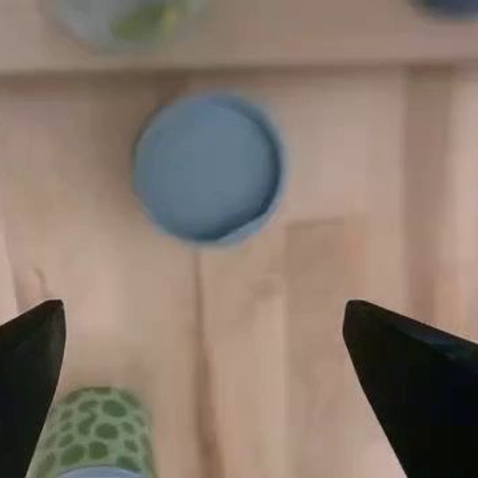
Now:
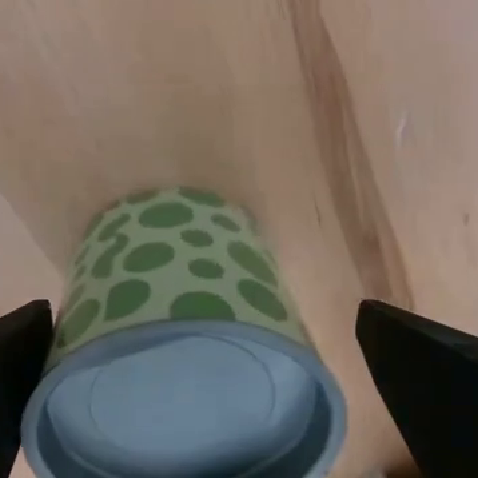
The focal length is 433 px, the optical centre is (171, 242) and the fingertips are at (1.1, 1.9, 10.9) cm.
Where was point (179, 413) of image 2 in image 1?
out of view
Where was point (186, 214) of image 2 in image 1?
[123, 410]
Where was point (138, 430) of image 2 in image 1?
out of view
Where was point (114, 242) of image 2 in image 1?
[88, 415]
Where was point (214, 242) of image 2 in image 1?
[134, 431]
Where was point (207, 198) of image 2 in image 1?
[132, 401]
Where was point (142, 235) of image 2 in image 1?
[104, 417]
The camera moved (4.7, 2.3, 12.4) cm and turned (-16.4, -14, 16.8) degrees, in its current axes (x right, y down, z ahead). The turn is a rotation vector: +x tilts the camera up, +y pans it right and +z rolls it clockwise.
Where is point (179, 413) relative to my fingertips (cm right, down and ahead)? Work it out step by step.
Same point in image 1: out of view, so can't triangulate
Depth ≈ 9.7 cm
Right of the camera = (x - centre x) * depth / focal length = (179 - 171) * 9.7 / 433 = 0.2 cm
Down from the camera = (y - centre y) * depth / focal length = (413 - 242) * 9.7 / 433 = 3.8 cm
Offset = (right, down, depth) - fingertips = (0.2, 3.8, 9.7) - (1.1, 1.9, 10.9) = (-0.9, 1.9, -1.2) cm
If I closed now, would that point be between the fingertips? maybe
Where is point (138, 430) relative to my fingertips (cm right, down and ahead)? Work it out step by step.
Same point in image 1: out of view, so can't triangulate
Depth ≈ 9.8 cm
Right of the camera = (x - centre x) * depth / focal length = (138 - 171) * 9.8 / 433 = -0.7 cm
Down from the camera = (y - centre y) * depth / focal length = (430 - 242) * 9.8 / 433 = 4.3 cm
Offset = (right, down, depth) - fingertips = (-0.7, 4.3, 9.8) - (1.1, 1.9, 10.9) = (-1.8, 2.4, -1.1) cm
If I closed now, would that point be between the fingertips? no
